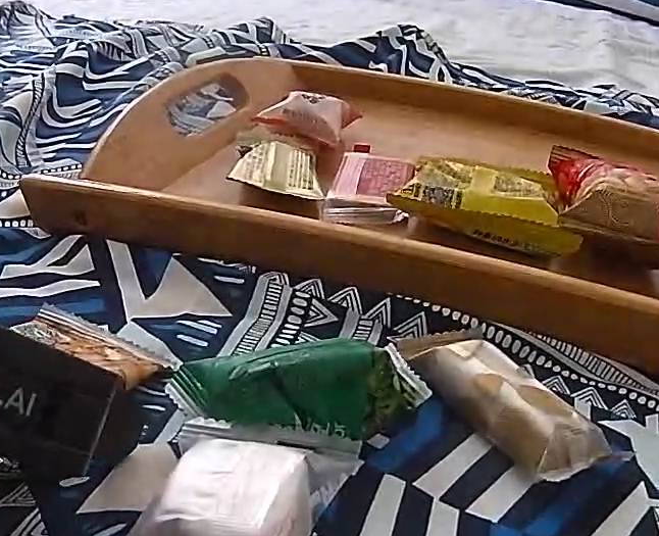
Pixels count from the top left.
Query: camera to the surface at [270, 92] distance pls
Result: ~18.4in.
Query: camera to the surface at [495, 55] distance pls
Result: ~28.4in.
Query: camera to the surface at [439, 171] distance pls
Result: ~12.8in.
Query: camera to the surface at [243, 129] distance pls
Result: ~16.6in.
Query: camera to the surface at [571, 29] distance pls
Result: ~37.4in.
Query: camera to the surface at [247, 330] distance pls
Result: ~10.0in.
